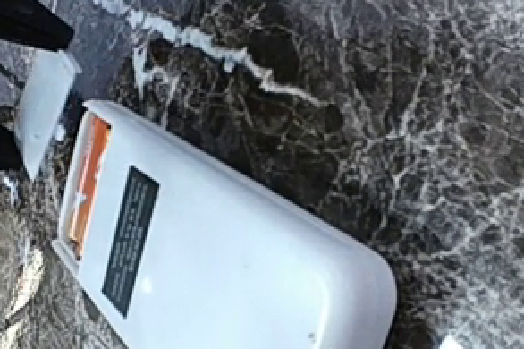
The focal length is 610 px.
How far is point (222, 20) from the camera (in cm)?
16.4
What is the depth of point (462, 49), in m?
0.101
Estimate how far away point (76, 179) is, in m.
0.196
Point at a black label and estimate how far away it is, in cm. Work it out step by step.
Position in the image: (138, 201)
Edge pixels: (113, 303), (144, 176)
Span in pixels = √((144 − 113)² + (303 − 176)²) = 131 px
Actual span ≈ 3.6 cm
Distance from the camera = focal length × actual span / span in pixels = 610 × 3.6 / 131 = 16.8 cm
